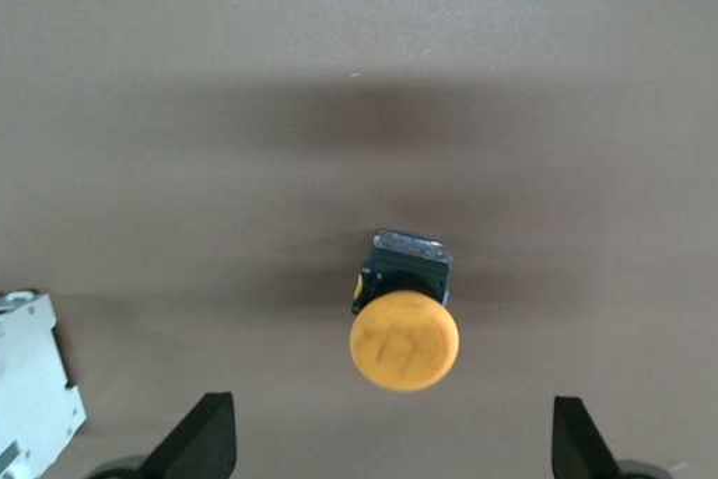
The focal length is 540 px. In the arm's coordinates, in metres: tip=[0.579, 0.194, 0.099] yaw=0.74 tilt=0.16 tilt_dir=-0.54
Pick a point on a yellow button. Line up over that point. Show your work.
Yellow button: pixel (402, 343)
Spot straight below the gripper: (399, 360)
Error right in the image ≈ 0.001 m
Error up in the image ≈ 0.007 m
Image right, in the arm's axes = (cos(yaw), sin(yaw)) = (cos(0.74), sin(0.74)) = (0.738, 0.674)
Image up, in the arm's axes = (-sin(yaw), cos(yaw)) = (-0.674, 0.738)
Move = error right × image right + error up × image up = 0.001 × (0.738, 0.674) + 0.007 × (-0.674, 0.738) = (-0.004, 0.006) m
New position = tip + move = (0.579, 0.194) + (-0.004, 0.006) = (0.575, 0.200) m
Distance to move = √((-0.004)² + 0.006²) = 0.007 m
Lined up before the move (within 0.02 m)? 0.007 < 0.02, so yes
